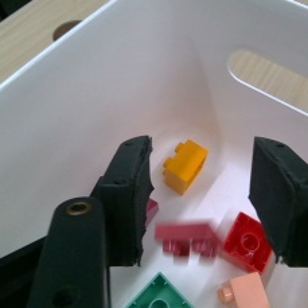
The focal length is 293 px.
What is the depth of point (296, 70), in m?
0.164
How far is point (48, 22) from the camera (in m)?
0.345
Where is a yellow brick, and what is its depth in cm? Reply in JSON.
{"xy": [184, 166], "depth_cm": 21.9}
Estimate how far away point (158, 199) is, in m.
0.238
